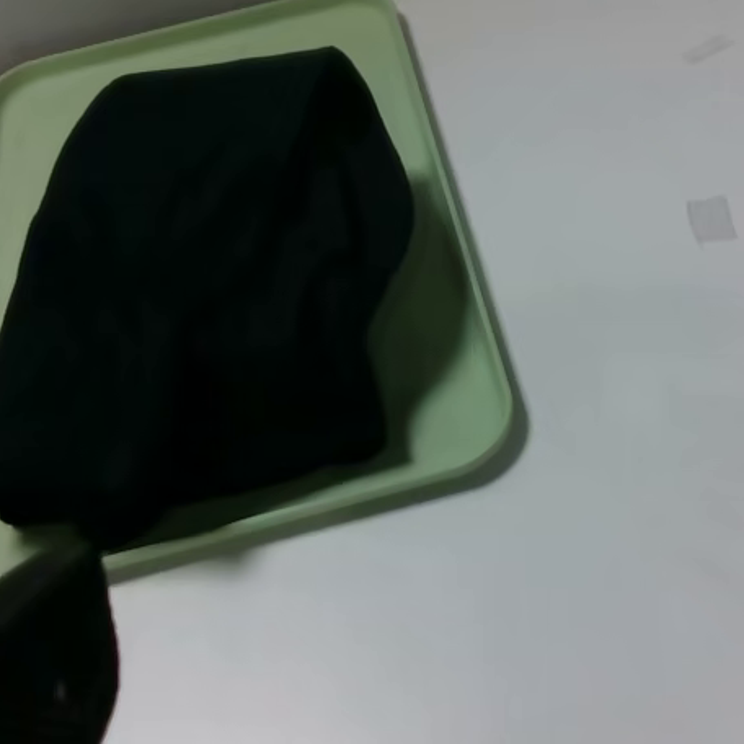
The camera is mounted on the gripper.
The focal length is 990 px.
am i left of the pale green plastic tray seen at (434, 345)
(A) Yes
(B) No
(B)
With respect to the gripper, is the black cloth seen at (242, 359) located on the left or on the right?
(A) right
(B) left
(B)
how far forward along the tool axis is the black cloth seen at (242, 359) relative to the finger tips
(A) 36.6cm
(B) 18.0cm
(B)
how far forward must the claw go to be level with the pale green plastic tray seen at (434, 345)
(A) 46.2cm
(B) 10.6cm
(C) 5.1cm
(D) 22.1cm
(D)
